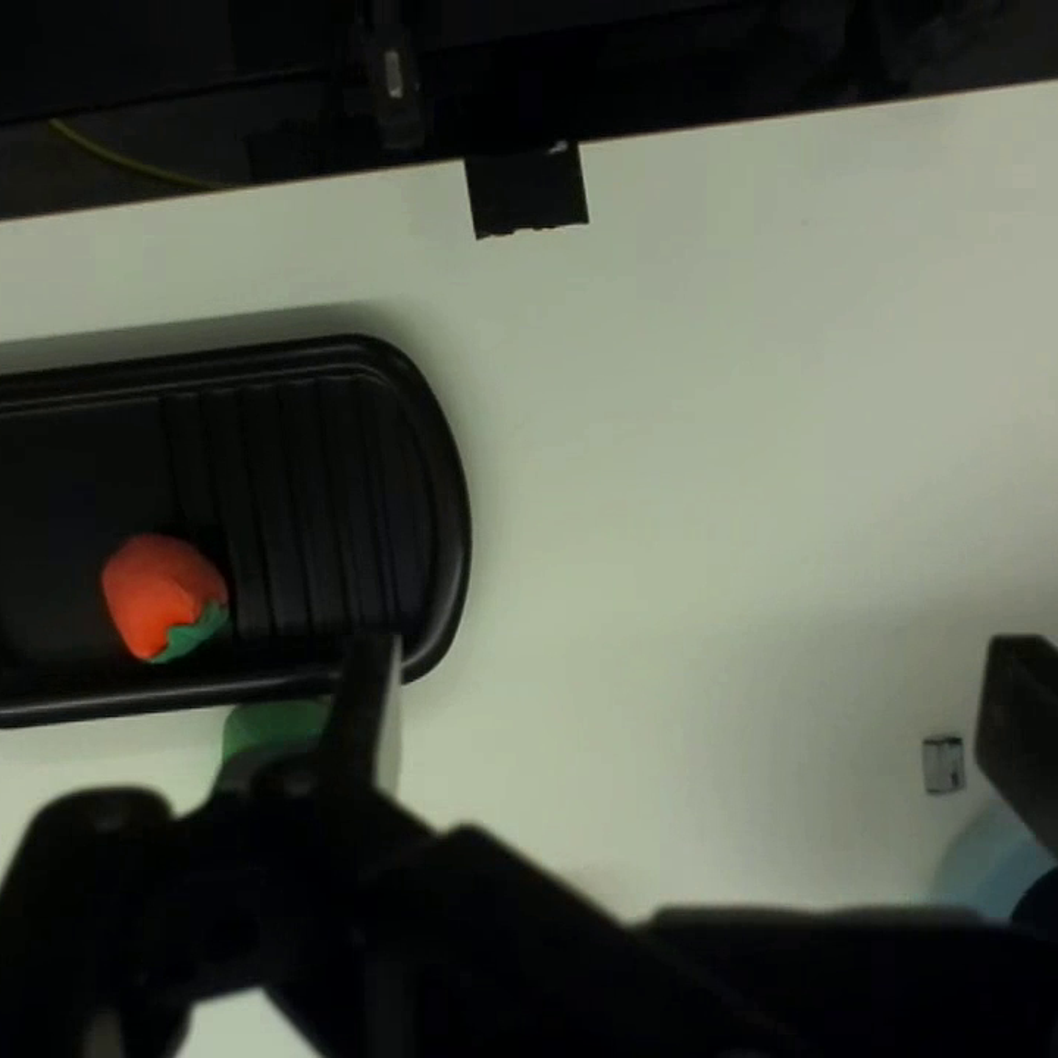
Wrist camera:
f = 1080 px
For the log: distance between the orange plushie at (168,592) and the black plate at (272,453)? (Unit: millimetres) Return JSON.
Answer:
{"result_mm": 77}
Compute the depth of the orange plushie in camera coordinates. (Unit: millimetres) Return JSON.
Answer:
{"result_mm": 449}
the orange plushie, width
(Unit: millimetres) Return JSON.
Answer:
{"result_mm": 46}
